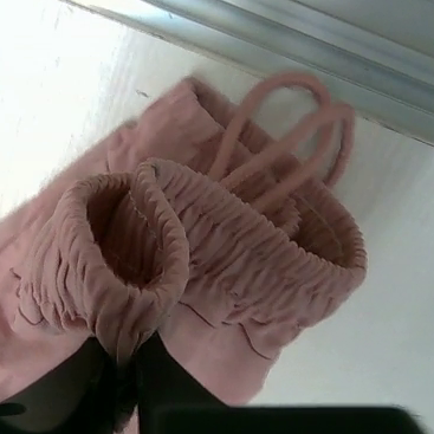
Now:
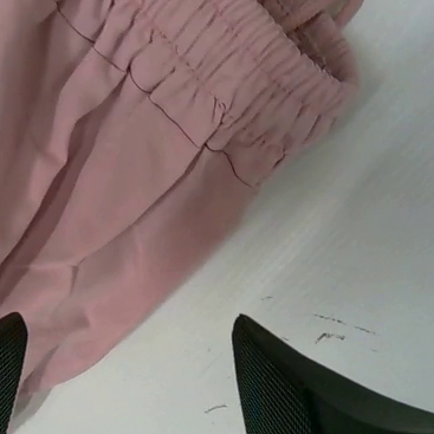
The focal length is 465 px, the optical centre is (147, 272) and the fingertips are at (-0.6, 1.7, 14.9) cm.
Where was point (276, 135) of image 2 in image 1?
[291, 318]
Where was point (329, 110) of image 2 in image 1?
[338, 294]
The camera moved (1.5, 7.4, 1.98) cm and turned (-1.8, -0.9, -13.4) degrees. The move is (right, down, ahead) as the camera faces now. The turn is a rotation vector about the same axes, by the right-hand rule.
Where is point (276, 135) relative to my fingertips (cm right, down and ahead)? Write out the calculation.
Same point in image 1: (291, 318)
Lens distortion: small
Without the rotation = (291, 318) rotated by (1.8, 0.9, 13.4) degrees = (285, 337)
Shift in y = 337 - 135 = 202 px
Pixels from centre = 337 - 272 = 65 px
Depth = (focal length * move down - pixels from centre * move ahead) / shift = (465 * 7.4 - 65 * 1.98) / 202 = (3441 - 128.7) / 202 = 3312.3 / 202 = 16.4 cm
Right of the camera = (x - centre x) * depth / focal length = (276 - 147) * 16.4 / 465 = 4.5 cm
Down from the camera = (y - centre y) * depth / focal length = (135 - 272) * 16.4 / 465 = -4.8 cm
From the fingertips = (right, down, depth) - fingertips = (4.5, -4.8, 16.4) - (-0.6, 1.7, 14.9) = (5.1, -6.5, 1.5) cm
Between the fingers? no
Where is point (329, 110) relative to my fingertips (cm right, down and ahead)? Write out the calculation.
Same point in image 1: (338, 294)
Lens distortion: small
Without the rotation = (338, 294) rotated by (1.8, 0.9, 13.4) degrees = (337, 324)
Shift in y = 324 - 110 = 214 px
Pixels from centre = 324 - 272 = 52 px
Depth = (focal length * move down - pixels from centre * move ahead) / shift = (465 * 7.4 - 52 * 1.98) / 214 = (3441 - 102.96) / 214 = 3338.04 / 214 = 15.6 cm
Right of the camera = (x - centre x) * depth / focal length = (329 - 147) * 15.6 / 465 = 6.1 cm
Down from the camera = (y - centre y) * depth / focal length = (110 - 272) * 15.6 / 465 = -5.4 cm
From the fingertips = (right, down, depth) - fingertips = (6.1, -5.4, 15.6) - (-0.6, 1.7, 14.9) = (6.7, -7.1, 0.7) cm
Between the fingers? no
